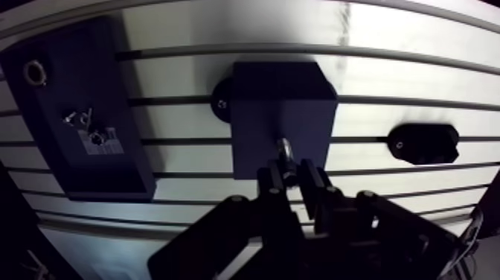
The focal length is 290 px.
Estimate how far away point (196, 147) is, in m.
0.305
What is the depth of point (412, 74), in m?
0.241
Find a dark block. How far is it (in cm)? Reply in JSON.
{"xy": [283, 94], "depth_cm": 19.4}
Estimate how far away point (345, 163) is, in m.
0.315
